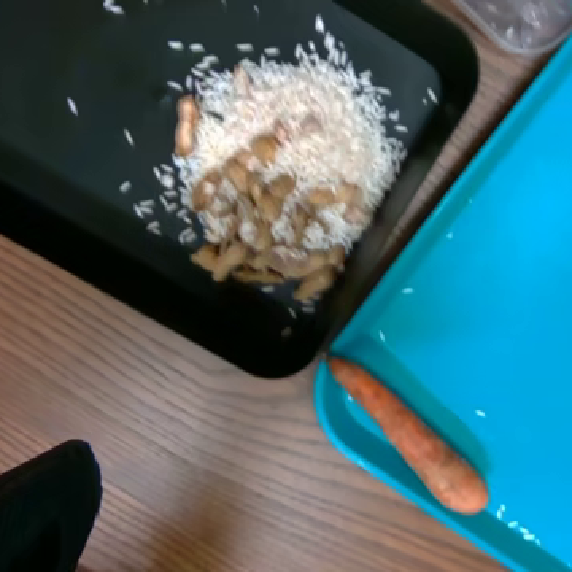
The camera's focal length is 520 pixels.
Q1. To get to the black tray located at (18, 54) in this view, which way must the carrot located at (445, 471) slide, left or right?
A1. left

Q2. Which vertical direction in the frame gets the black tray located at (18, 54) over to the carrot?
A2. down

